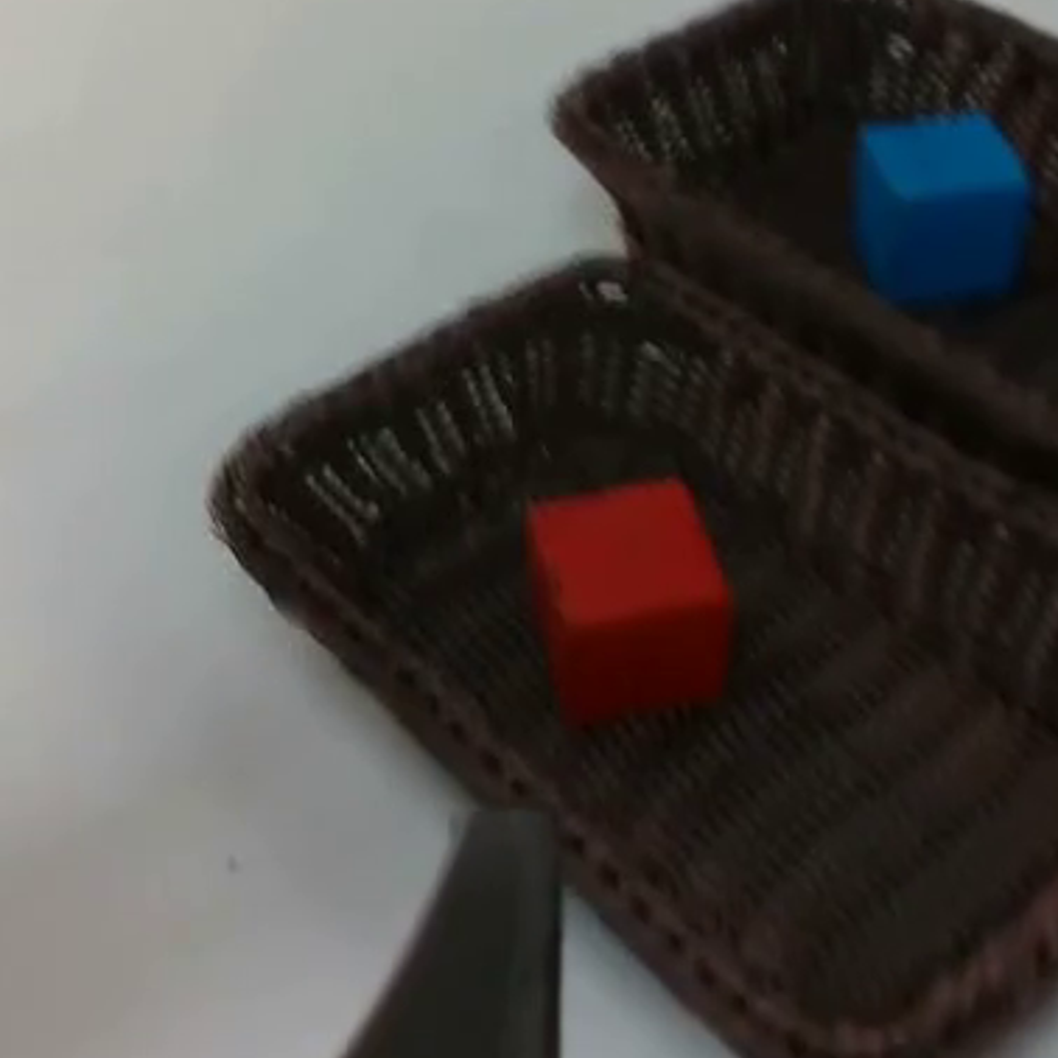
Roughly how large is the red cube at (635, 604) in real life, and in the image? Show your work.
Physical span ~ 6.7 cm
Endpoints: (614, 490), (654, 708)
Span in the image = sqrt((654 - 614)**2 + (708 - 490)**2) = 222 px
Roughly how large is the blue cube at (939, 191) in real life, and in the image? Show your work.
Physical span ~ 7.1 cm
Endpoints: (931, 117), (953, 304)
Span in the image = sqrt((953 - 931)**2 + (304 - 117)**2) = 188 px
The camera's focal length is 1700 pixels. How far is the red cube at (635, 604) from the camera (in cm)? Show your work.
Depth = focal length * physical span / span in the image = 1700 * 6.7 / 222 = 51.3 cm
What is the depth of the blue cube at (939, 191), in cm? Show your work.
Depth = focal length * physical span / span in the image = 1700 * 7.1 / 188 = 64.2 cm
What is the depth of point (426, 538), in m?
0.583
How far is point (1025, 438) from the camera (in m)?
0.540
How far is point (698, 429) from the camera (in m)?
0.601
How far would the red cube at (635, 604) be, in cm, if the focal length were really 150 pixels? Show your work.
Depth = focal length * physical span / span in the image = 150 * 6.7 / 222 = 4.5 cm
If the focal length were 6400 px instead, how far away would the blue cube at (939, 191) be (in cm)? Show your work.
Depth = focal length * physical span / span in the image = 6400 * 7.1 / 188 = 241.7 cm
